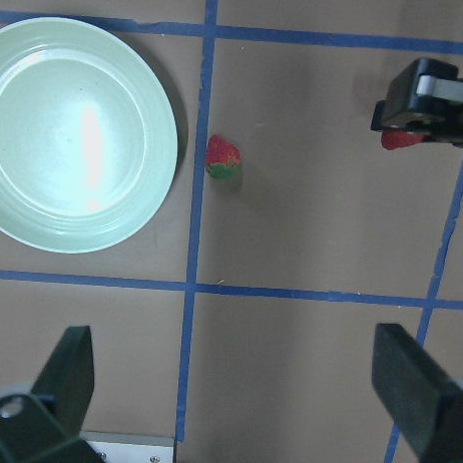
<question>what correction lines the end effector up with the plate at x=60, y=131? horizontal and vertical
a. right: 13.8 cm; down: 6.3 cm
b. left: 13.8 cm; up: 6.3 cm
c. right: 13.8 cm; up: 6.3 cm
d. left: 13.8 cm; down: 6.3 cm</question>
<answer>b</answer>
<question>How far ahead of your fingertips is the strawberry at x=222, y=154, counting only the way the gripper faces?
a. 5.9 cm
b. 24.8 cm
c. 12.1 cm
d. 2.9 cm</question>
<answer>b</answer>
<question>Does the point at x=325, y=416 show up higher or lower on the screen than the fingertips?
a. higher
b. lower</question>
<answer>b</answer>
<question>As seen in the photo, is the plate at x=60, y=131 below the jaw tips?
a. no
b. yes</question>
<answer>a</answer>
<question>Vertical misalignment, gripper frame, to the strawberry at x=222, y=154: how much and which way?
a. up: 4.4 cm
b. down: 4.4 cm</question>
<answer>a</answer>
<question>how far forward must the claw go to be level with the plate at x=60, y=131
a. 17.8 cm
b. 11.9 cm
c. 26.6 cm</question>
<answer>c</answer>
